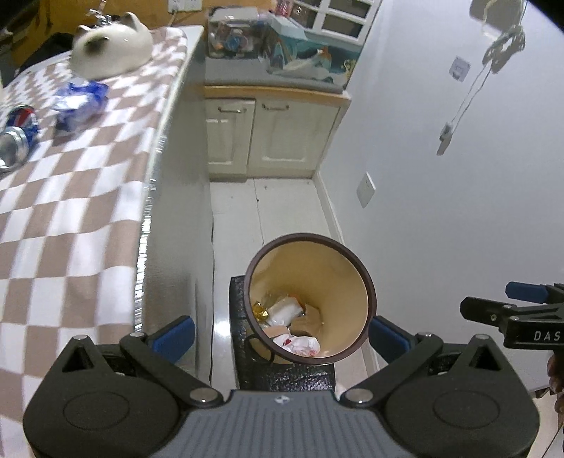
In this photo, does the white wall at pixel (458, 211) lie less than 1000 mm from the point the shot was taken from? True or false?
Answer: true
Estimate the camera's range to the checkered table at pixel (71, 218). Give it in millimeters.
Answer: ~172 mm
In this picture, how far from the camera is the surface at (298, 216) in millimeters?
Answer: ~1178 mm
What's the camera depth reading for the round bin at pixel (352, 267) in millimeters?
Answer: ~504 mm
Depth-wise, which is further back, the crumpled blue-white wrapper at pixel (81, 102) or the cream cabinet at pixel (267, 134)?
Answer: the cream cabinet
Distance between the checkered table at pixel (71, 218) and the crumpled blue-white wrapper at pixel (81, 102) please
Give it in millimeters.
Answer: ~165 mm
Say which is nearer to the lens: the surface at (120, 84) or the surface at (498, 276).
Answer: the surface at (120, 84)
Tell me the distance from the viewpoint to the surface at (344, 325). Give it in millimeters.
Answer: ~534 mm
